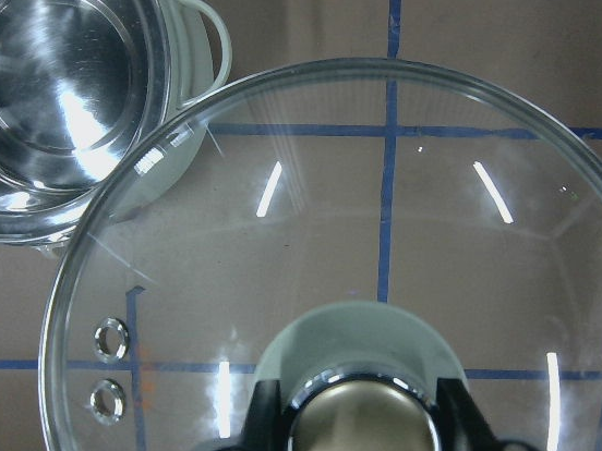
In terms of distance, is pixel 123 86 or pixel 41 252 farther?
pixel 41 252

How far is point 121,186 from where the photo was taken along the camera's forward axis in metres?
0.21

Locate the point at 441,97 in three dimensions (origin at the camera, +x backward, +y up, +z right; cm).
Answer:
(-43.9, 11.2, 12.2)

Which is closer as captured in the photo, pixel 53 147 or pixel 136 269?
pixel 53 147

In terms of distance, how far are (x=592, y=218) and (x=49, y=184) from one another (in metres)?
0.46

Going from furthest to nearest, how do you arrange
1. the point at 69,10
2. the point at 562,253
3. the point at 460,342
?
1. the point at 460,342
2. the point at 562,253
3. the point at 69,10

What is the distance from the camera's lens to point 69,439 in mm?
205

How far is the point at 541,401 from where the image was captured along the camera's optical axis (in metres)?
0.49

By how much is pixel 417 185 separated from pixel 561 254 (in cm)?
14.5

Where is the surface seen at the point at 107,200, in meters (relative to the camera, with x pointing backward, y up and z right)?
(-0.213, 0.010, -0.080)

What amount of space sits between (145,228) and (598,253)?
0.41 metres

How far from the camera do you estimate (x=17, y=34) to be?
411mm

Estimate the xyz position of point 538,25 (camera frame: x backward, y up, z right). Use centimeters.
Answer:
(-42.4, 17.1, 20.2)

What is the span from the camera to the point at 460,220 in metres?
0.46

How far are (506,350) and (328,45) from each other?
0.33m

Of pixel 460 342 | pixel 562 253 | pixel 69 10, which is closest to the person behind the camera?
pixel 69 10

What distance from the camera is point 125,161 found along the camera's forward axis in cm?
21.5

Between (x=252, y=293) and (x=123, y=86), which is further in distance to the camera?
(x=252, y=293)

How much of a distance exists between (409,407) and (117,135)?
14.13 inches

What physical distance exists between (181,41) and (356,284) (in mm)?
265

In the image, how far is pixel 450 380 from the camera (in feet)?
0.49

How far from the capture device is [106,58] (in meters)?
0.41

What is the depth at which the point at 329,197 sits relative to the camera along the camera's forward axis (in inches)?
18.29
